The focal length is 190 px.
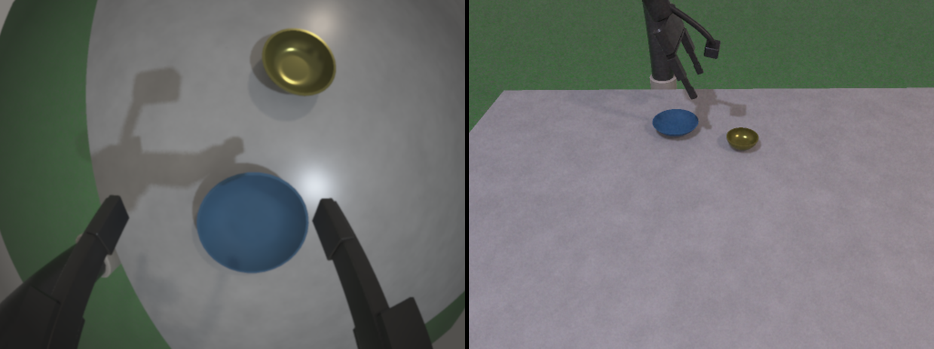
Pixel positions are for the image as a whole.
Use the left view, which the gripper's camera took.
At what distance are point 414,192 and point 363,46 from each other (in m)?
0.236

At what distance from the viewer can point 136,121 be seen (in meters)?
0.222

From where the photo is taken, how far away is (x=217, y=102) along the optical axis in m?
0.210

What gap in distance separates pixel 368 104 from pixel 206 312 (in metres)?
0.404

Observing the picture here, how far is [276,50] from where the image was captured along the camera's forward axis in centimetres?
18.4

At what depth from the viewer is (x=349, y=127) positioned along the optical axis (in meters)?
0.200

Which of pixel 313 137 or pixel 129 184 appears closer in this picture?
pixel 313 137

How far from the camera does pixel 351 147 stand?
0.204 metres

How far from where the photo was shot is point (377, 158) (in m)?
0.203

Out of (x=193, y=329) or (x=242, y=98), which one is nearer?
(x=242, y=98)

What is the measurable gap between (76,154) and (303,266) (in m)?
1.341

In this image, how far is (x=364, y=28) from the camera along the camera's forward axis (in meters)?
0.170

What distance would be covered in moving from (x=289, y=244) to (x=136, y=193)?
0.212 meters

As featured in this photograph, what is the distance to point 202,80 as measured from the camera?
8.13 inches

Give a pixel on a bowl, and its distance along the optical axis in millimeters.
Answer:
(252,222), 226 millimeters

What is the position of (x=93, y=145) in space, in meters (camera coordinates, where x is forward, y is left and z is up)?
(0.233, 0.211, 0.043)

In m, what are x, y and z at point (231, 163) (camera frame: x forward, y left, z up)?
(0.220, 0.001, 0.012)

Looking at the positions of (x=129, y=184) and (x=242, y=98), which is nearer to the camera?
(x=242, y=98)
